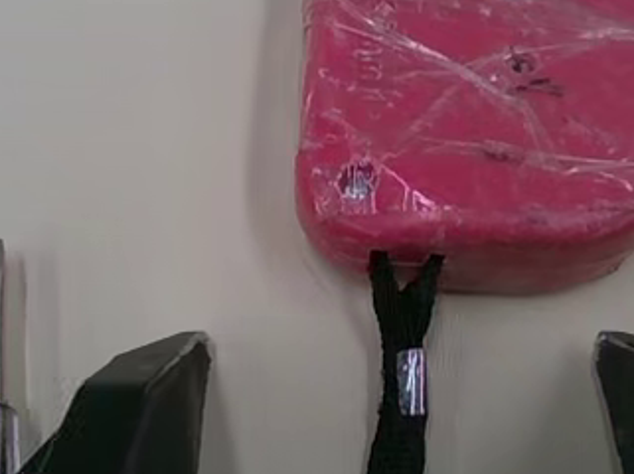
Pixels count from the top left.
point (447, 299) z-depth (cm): 11
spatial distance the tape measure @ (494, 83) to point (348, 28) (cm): 2
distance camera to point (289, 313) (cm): 11
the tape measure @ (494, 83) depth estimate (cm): 11
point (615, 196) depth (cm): 10
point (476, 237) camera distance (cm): 10
